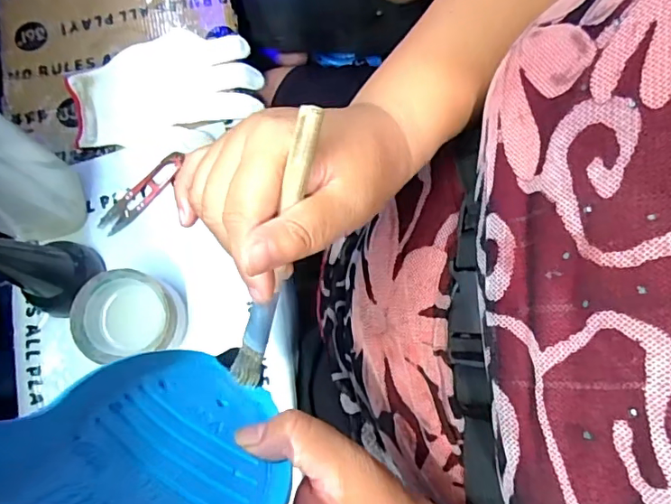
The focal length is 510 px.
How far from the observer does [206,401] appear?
252 millimetres

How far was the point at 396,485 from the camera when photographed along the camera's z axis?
0.236 m

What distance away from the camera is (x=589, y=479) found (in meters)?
0.176

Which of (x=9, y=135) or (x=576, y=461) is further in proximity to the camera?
(x=9, y=135)

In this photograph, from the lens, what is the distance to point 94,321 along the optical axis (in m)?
0.433

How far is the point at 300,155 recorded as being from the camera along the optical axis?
215 mm

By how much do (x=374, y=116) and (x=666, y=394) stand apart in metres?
0.174

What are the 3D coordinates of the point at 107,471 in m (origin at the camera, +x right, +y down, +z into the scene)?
(-0.078, 0.075, 0.173)

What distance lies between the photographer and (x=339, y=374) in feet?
1.534

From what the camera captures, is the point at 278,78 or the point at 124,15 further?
the point at 278,78

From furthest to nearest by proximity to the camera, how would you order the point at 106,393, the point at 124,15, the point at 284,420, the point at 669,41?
1. the point at 124,15
2. the point at 284,420
3. the point at 106,393
4. the point at 669,41

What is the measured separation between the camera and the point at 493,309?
0.720 feet

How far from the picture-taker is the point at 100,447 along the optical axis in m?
0.182

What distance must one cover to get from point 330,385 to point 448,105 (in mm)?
294

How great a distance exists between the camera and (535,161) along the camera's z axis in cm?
21.6

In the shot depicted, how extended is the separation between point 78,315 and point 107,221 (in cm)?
10.8

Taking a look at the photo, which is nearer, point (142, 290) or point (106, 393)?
point (106, 393)

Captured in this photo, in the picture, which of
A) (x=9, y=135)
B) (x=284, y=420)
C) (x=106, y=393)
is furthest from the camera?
(x=9, y=135)

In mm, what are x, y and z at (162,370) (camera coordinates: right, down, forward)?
(-85, 59, 250)

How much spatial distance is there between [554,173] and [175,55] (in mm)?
446

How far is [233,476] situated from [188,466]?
0.77 inches

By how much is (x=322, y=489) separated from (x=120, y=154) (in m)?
0.408

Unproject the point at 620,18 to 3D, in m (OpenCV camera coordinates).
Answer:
(0.106, -0.086, 0.188)
